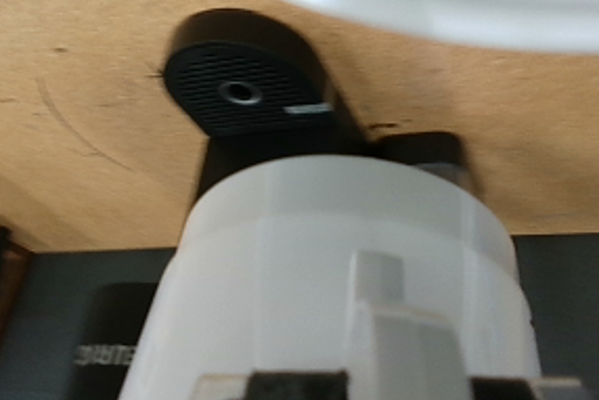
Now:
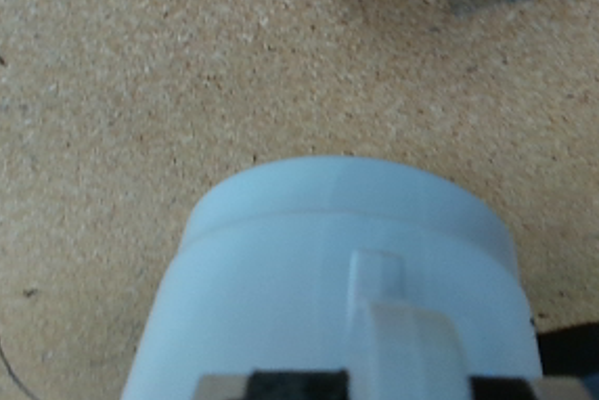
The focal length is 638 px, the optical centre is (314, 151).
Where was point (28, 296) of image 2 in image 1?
[58, 52]
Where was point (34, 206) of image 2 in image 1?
out of view
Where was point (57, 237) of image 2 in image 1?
[76, 15]
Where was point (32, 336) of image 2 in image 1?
[62, 79]
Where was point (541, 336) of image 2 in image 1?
[406, 133]
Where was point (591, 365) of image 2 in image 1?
[430, 155]
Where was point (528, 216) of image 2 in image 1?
[388, 48]
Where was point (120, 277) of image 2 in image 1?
[118, 49]
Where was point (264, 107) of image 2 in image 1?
out of view
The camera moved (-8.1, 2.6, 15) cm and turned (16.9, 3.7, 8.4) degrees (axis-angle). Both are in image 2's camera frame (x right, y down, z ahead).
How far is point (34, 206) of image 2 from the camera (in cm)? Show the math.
Match in image 1: out of view, so can't triangulate
Depth ~ 29.6 cm
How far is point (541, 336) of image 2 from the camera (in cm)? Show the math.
Match in image 1: (406, 133)
Lens distortion: small
With the camera's turn undone = (406, 133) rotated by (-16.9, -3.7, -8.4) degrees = (377, 313)
Parallax in x = 377 - 541 = -164 px
Pixels from centre = 377 - 314 = 63 px
Depth = (focal length * move right - pixels from centre * move ahead) / parallax = (638 * (-8.1) - 63 * 15) / (-164) = (-5167.8 - 945) / (-164) = -6112.8 / (-164) = 37.3 cm
